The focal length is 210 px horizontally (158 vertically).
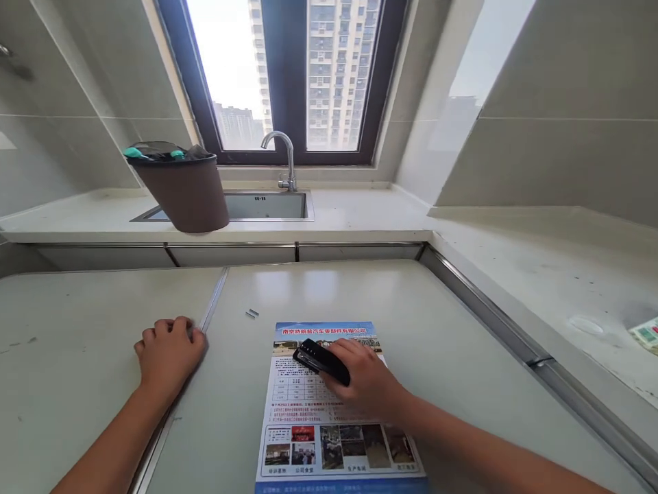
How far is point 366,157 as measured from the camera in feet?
3.522

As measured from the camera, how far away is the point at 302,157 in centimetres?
104.4

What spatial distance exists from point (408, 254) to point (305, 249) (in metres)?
0.363

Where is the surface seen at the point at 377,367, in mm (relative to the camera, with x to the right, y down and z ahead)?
(74, 247, 335)

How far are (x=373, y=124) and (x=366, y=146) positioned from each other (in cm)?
10.8

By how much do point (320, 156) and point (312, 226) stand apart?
2.117 ft

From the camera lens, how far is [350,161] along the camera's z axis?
1.080 metres

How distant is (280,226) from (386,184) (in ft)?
2.265

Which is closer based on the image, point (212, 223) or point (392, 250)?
point (212, 223)

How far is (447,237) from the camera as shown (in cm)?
64.2

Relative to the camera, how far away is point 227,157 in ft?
3.250

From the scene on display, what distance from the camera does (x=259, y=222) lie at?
66.6 cm

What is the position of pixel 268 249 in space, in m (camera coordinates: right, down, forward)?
(-0.202, 0.013, 0.690)

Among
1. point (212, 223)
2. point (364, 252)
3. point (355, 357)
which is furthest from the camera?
point (364, 252)

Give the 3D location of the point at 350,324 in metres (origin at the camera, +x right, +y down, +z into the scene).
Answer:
(0.047, 0.224, 0.469)

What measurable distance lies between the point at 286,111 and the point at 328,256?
878 mm

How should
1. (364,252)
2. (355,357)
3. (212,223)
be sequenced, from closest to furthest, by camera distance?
1. (355,357)
2. (212,223)
3. (364,252)

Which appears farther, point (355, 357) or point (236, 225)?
point (236, 225)

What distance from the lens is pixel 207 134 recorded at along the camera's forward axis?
3.087 ft

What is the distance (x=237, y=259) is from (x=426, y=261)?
0.634 metres

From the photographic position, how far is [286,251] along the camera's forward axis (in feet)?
2.328

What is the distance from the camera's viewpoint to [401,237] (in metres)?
0.700
